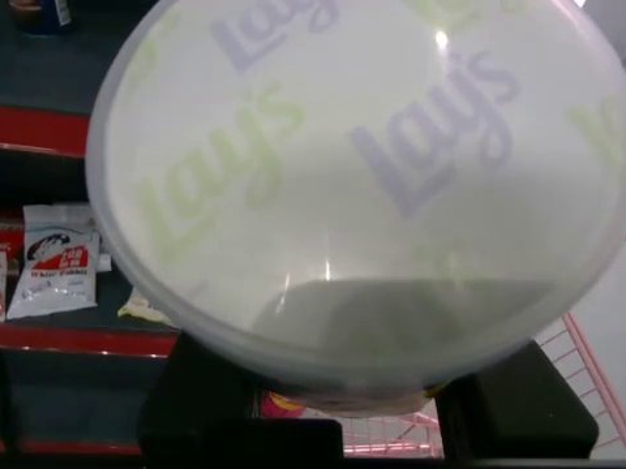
Q: Is the point at (18, 193) more remote from the camera than the point at (0, 127)? (Y/N)
A: Y.
Q: Check whether the point at (587, 317) lies at a greater depth than the point at (4, 210). (Y/N)
A: Y.
Q: the camera and the point at (67, 167) less than 2 m apart? (Y/N)
A: Y.
Q: The point at (3, 209) is further than the point at (159, 341) by how much? Answer in m. Digits only.
A: 0.117
